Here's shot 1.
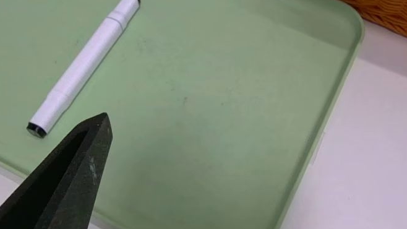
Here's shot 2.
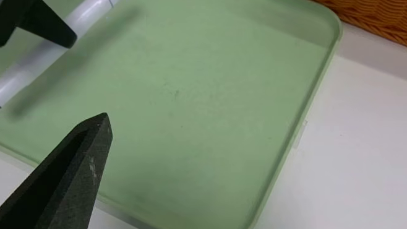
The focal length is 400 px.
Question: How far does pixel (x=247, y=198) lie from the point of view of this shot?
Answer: About 11.7 in.

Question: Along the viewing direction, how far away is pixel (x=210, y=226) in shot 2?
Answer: Approximately 11.2 in.

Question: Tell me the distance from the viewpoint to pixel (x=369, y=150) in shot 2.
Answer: 12.6 in or so.

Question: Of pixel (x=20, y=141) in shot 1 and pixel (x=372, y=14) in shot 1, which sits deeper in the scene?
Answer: Pixel (x=372, y=14) in shot 1 is further.

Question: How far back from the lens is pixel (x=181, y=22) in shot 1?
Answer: About 14.5 in.

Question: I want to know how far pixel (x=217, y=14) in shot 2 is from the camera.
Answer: About 16.0 in.

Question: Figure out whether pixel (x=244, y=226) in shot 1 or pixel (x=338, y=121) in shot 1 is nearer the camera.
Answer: Pixel (x=244, y=226) in shot 1 is the nearer one.

